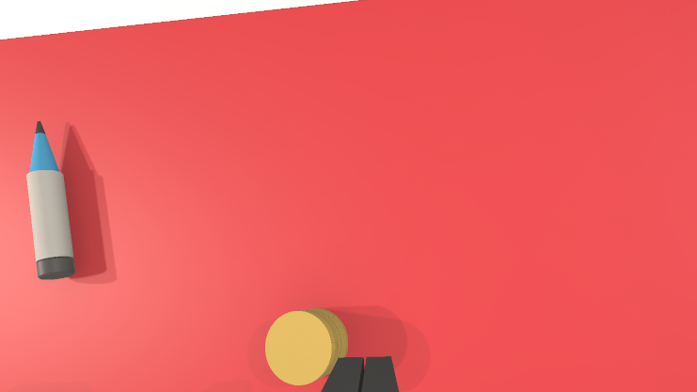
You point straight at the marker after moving 19.4 cm left and 1.5 cm up.
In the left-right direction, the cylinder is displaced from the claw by 3.4 cm left.
